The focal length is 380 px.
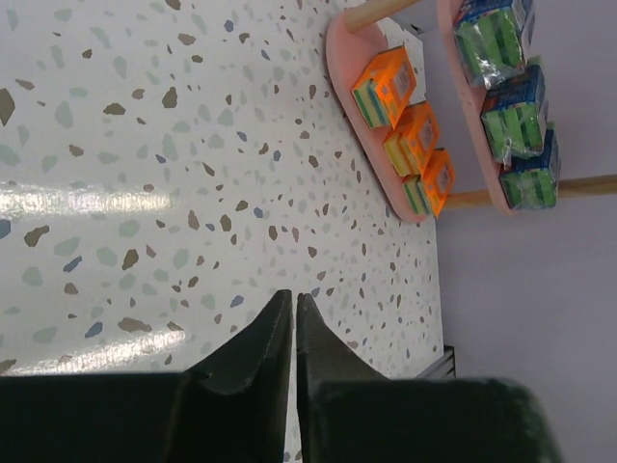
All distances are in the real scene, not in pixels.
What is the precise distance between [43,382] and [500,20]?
0.490m

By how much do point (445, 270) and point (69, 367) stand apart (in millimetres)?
761

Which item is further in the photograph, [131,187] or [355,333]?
[355,333]

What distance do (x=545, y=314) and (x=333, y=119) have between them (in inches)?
22.76

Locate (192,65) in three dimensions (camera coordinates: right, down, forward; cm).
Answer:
(-12.9, -17.8, 39.2)

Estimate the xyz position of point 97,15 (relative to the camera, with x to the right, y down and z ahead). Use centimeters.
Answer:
(-18.9, -19.0, 32.3)

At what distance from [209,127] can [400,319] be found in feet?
1.609

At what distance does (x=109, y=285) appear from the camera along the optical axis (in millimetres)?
323

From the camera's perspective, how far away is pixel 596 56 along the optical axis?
66.5 centimetres

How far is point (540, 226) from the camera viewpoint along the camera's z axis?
741 mm

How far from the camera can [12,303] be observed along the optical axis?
0.271 m

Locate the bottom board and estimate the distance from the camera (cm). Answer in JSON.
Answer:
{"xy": [337, 59], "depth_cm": 54.1}

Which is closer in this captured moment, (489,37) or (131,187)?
(131,187)

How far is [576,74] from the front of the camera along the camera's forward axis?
2.245 feet

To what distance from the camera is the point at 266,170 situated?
0.466 meters

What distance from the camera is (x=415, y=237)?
0.764m

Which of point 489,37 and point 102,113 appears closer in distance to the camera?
point 102,113

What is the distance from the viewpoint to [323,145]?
552 mm
